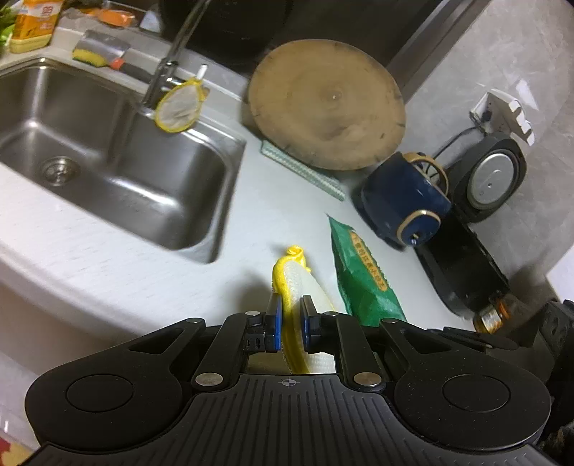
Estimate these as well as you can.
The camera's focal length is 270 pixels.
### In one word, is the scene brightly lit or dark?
Bright

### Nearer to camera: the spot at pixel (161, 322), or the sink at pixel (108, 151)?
The spot at pixel (161, 322).

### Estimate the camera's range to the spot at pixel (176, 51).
411 millimetres.

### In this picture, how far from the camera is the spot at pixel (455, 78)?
549 millimetres.

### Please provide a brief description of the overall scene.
The photo shows a tilted view of a kitchen counter with a stainless steel sink and several items standing along the wall. A black gripper is in the foreground, and in front of it are a yellow and white object and a green packet.

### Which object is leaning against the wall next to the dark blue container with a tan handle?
A round wooden board

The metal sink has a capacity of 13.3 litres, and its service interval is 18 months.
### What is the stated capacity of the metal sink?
13.3 litres

